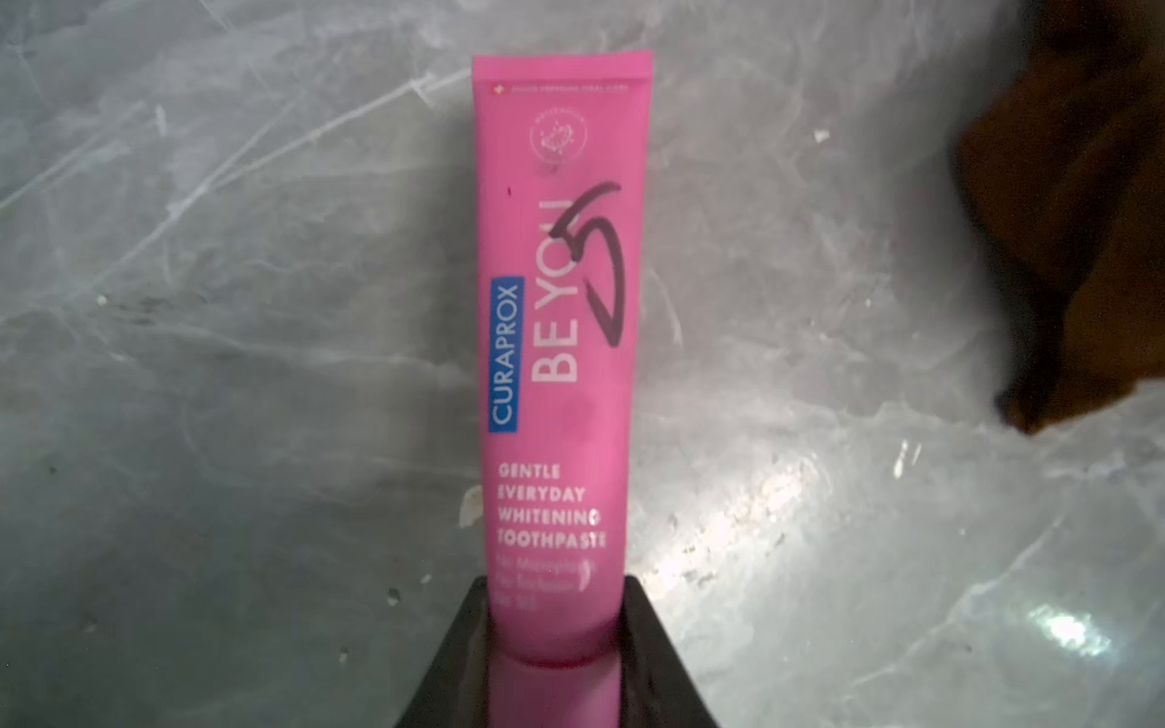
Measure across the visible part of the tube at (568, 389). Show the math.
Real size ≈ 3.1 cm
Edge pixels: (479, 389), (631, 389)
Apparent size = 631 - 479 = 152 px
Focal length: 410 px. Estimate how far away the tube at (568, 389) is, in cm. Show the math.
Distance = focal length · real size / apparent size = 410 · 3.1 / 152 = 8.4 cm
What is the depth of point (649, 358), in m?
0.14
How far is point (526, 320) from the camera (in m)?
0.08
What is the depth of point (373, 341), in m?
0.14
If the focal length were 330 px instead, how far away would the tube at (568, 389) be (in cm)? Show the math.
Distance = focal length · real size / apparent size = 330 · 3.1 / 152 = 6.7 cm
